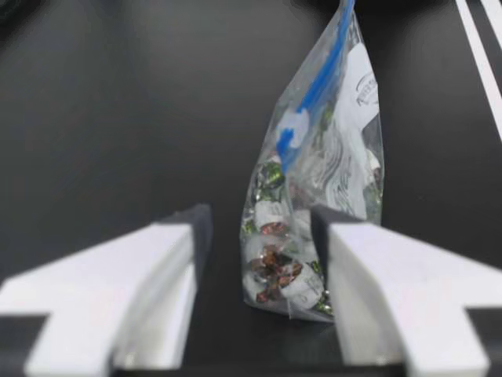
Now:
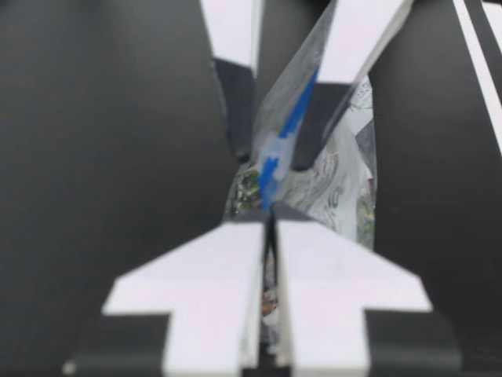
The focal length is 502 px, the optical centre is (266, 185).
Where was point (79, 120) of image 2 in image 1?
[109, 122]
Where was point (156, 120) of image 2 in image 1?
[180, 120]
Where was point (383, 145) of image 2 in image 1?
[390, 139]
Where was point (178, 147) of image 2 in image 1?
[201, 144]
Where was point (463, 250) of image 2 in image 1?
[466, 232]
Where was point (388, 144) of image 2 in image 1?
[396, 138]
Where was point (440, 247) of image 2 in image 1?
[444, 229]
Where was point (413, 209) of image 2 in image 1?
[419, 195]
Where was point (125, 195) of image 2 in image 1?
[154, 188]
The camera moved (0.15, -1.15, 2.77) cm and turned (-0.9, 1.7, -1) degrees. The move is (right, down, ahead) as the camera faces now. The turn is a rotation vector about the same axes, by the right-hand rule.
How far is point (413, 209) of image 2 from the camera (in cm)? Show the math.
Match in image 1: (419, 195)
Lens distortion: small
With the camera's turn undone = (419, 195) rotated by (0.9, -1.7, 1) degrees = (403, 190)
Parallax in y = 190 - 209 = -19 px
Pixels from centre = 190 - 185 = 5 px
Depth = (focal length * move down - pixels from centre * move ahead) / parallax = (502 * (-1.15) - 5 * 2.77) / (-19) = (-577.3 - 13.85) / (-19) = -591.15 / (-19) = 31.1 cm
